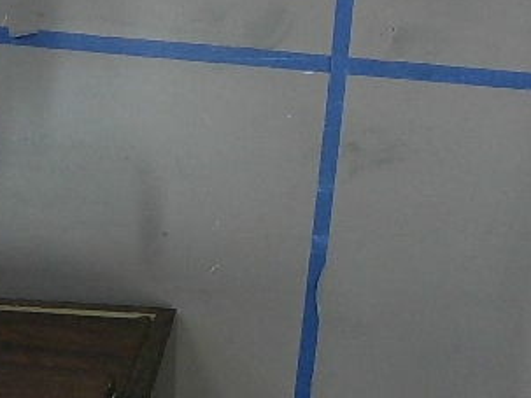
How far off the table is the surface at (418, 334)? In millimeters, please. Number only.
0
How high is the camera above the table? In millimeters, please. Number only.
464
